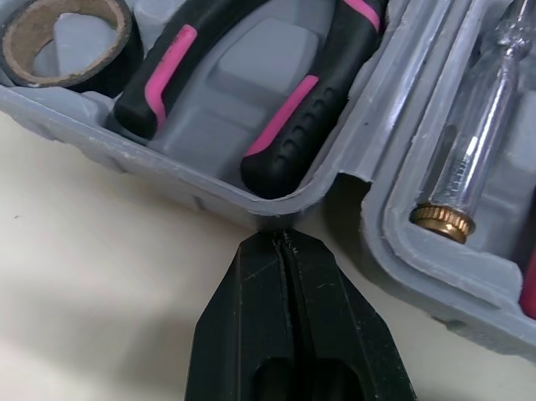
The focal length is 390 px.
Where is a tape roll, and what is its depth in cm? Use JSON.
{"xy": [27, 32], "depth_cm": 11.6}
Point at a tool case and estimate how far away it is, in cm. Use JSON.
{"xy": [381, 144], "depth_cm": 8.8}
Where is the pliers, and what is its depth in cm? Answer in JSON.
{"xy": [280, 157], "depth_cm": 9.0}
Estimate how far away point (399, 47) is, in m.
0.10
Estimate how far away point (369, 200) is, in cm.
8.2
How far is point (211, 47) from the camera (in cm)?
11.1
